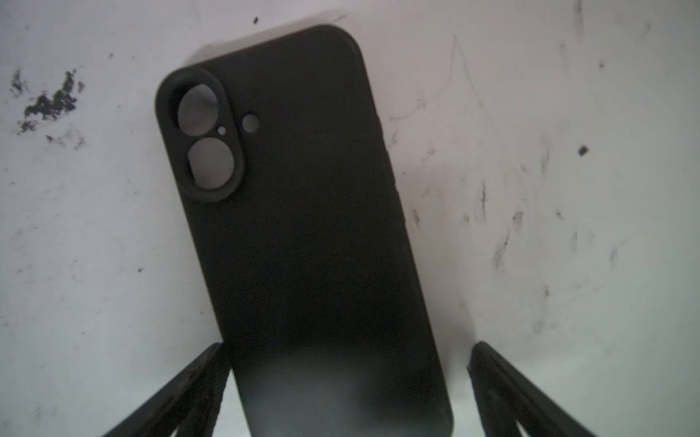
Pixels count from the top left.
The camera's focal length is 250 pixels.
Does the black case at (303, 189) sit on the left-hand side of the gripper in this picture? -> Yes
